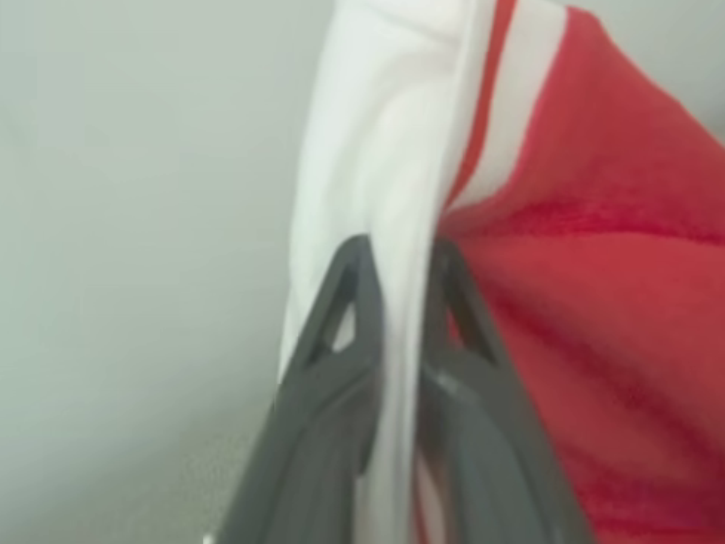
What's the 3D distance the point at (x=194, y=79) to the point at (x=165, y=414)?
Approximately 24.2 centimeters
What distance separates the point at (x=103, y=368) from the camera?
Approximately 47.9 centimeters
am i right that the point at (x=141, y=135) is further from camera than the point at (x=180, y=350)
No
Camera distance of the point at (x=693, y=42)?
Approximately 50.7 centimeters
